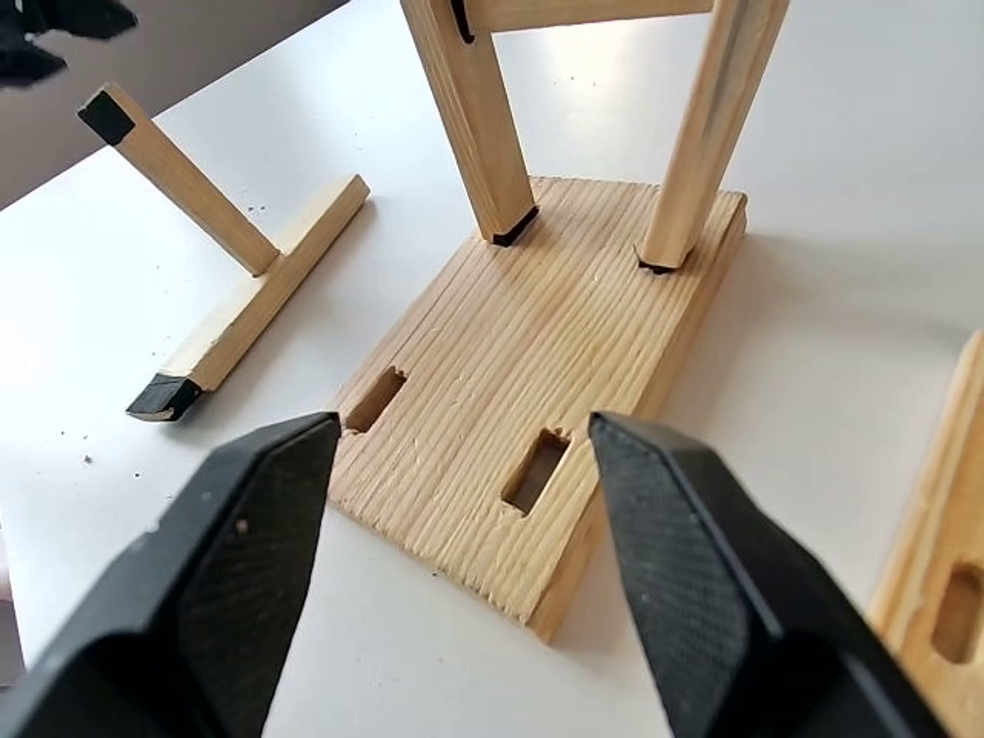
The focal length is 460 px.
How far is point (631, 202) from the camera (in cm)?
24.6
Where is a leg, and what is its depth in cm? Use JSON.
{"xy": [743, 23], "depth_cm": 13.8}
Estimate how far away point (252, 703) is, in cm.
6.8
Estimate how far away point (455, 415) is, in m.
0.20
